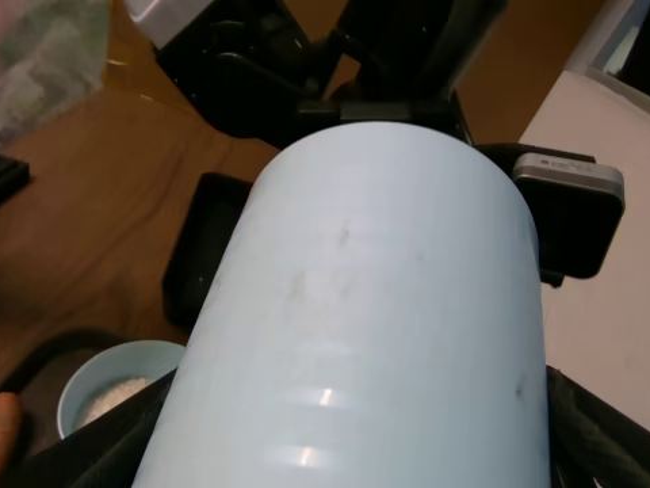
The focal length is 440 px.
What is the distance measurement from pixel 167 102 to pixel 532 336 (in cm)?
94.4

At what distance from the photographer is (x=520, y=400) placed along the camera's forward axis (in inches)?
3.00

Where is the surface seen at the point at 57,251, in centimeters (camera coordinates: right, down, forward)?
(-29.9, 0.8, 51.4)

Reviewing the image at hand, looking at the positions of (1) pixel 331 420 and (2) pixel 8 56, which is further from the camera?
(2) pixel 8 56

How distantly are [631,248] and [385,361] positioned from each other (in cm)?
61.2

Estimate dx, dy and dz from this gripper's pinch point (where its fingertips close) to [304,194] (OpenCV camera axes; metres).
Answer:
(-0.011, -0.045, 0.003)

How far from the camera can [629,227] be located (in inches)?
22.03

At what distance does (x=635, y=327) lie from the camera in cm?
49.4

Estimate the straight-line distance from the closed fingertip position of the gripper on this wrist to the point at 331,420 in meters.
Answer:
0.029

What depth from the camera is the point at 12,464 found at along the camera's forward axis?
341mm

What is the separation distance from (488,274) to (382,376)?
3.2 cm

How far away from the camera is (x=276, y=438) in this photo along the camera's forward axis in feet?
0.222

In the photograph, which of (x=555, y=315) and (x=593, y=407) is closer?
(x=593, y=407)

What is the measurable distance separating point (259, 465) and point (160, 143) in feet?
2.601

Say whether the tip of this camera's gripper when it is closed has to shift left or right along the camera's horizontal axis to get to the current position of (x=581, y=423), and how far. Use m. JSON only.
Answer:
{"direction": "right", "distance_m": 0.040}

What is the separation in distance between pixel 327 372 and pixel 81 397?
377mm

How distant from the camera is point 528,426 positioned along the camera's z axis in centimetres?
7.5

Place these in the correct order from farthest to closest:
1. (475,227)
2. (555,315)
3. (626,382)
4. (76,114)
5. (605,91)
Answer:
1. (76,114)
2. (605,91)
3. (555,315)
4. (626,382)
5. (475,227)

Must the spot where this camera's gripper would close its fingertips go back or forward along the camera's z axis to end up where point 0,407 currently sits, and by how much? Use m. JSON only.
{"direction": "forward", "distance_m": 0.255}

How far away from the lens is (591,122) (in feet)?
2.330

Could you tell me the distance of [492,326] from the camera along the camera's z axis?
0.264ft

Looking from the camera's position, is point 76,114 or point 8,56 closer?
point 76,114

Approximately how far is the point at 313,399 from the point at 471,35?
0.650 feet

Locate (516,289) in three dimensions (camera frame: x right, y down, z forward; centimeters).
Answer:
(4.1, 1.0, 9.0)

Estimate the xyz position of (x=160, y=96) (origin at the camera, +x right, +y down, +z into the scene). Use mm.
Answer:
(-328, -295, 903)

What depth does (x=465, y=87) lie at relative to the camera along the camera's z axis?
848 mm

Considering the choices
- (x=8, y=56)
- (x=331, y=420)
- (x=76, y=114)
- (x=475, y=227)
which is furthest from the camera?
(x=8, y=56)
